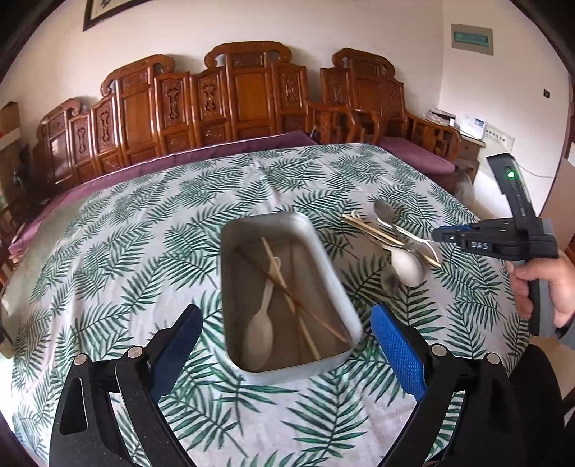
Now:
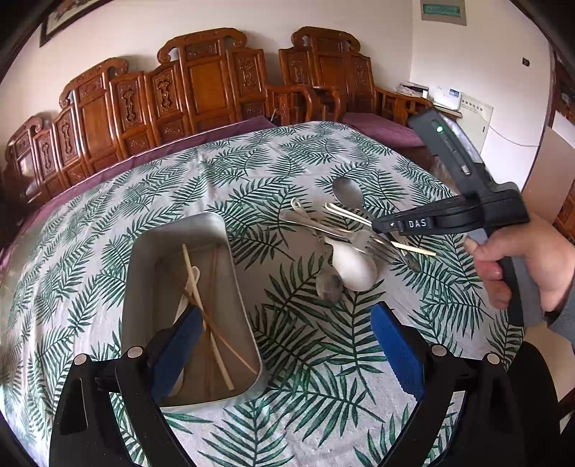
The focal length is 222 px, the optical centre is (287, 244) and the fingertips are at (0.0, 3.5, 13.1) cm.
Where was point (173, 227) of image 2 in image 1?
[259, 221]
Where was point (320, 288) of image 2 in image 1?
[383, 282]
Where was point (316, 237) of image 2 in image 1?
[374, 244]
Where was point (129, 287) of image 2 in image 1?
[222, 268]
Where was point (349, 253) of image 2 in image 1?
[404, 257]
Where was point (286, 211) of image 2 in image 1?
[348, 220]
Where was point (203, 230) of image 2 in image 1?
[286, 226]
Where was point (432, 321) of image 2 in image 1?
[462, 314]
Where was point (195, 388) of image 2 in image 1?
[287, 356]
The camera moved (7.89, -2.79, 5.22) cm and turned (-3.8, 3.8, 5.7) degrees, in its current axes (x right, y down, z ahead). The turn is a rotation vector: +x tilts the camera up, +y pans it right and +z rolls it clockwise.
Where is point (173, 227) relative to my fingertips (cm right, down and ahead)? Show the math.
Same point in image 1: (259, 221)
Lens distortion: too large to triangulate
Depth ≈ 25.3 cm
Right of the camera ≈ -14.3 cm
Down from the camera ≈ -2.2 cm
Offset = (right, down, depth) - fingertips = (-14.3, -2.2, 25.3) - (0.0, 3.5, 13.1) = (-14.3, -5.7, 12.2) cm
Would the fingertips close on that exact spot? no
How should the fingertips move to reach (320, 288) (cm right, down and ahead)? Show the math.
Same point in image 1: (383, 282)
Lens distortion: too large to triangulate
Depth ≈ 23.7 cm
Right of the camera = (x - centre x) · depth / focal length = (320 - 287) · 23.7 / 222 = 3.5 cm
Down from the camera = (y - centre y) · depth / focal length = (288 - 244) · 23.7 / 222 = 4.7 cm
Offset = (right, down, depth) - fingertips = (3.5, 4.7, 23.7) - (0.0, 3.5, 13.1) = (3.5, 1.2, 10.6) cm
Would the fingertips close on that exact spot? no
